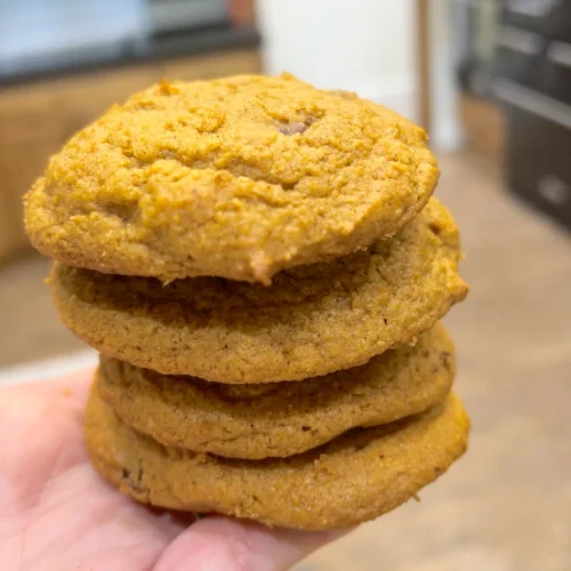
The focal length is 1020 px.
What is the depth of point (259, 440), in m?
0.19
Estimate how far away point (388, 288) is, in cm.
18.4
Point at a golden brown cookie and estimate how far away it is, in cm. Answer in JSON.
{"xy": [274, 313], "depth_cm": 18.2}
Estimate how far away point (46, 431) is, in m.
0.23
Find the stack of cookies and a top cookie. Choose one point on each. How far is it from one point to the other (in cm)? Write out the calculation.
Stack of cookies: at (259, 300), depth ≈ 18.4 cm
Top cookie: at (231, 181), depth ≈ 16.8 cm
Difference in the image plane ≈ 2.1 cm
Depth difference = 18.4 - 16.8 = 1.6 cm
Distance = √(difference in the image plane² + depth difference²) = √(2.1² + 1.6²) = 2.6 cm
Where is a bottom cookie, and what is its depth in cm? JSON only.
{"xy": [284, 481], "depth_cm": 19.3}
